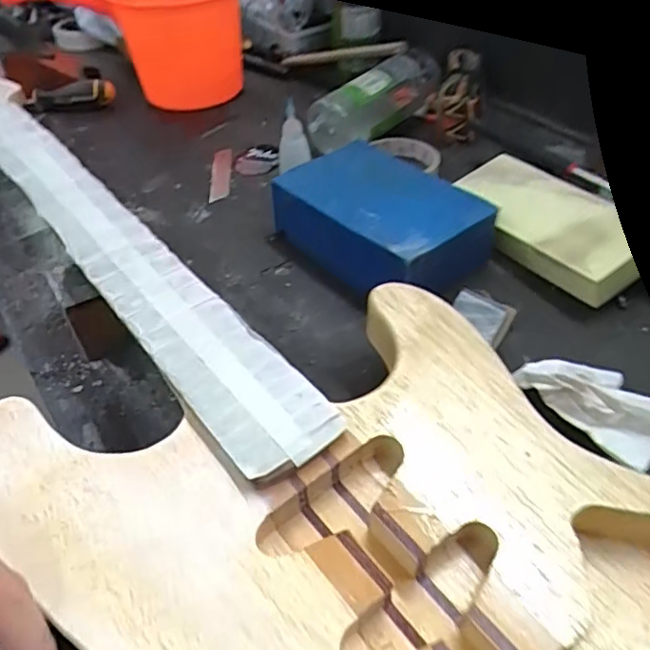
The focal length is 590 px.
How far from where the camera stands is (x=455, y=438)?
30.7 cm

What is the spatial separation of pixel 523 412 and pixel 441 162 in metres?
0.336

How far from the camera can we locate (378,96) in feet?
2.034

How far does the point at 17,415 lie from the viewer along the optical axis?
12.42 inches

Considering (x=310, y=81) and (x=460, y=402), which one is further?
(x=310, y=81)

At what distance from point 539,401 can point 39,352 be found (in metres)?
0.359

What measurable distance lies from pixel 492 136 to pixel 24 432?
0.539m

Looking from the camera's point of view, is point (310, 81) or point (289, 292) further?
point (310, 81)

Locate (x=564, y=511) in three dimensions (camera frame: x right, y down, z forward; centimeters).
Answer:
(11.3, 8.8, 27.8)

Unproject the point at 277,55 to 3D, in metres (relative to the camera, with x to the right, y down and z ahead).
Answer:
(-0.064, -0.367, 0.806)

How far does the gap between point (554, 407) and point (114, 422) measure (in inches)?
11.05

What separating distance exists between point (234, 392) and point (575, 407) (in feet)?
0.664

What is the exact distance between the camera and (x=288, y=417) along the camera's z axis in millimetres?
304

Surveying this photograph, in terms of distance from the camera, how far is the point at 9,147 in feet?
1.604

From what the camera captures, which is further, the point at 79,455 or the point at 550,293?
the point at 550,293

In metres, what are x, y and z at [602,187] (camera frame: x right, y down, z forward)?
(0.255, -0.126, 0.544)

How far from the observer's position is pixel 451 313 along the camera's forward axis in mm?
364

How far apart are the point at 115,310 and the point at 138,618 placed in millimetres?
181

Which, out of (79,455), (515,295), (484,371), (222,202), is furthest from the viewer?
(222,202)

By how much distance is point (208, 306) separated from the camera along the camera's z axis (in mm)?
357

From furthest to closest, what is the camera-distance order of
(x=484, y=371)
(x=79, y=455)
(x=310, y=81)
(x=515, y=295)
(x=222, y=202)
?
(x=310, y=81) > (x=222, y=202) > (x=515, y=295) > (x=484, y=371) > (x=79, y=455)

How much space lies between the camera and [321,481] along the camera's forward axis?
0.961 ft

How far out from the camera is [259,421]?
0.304 metres
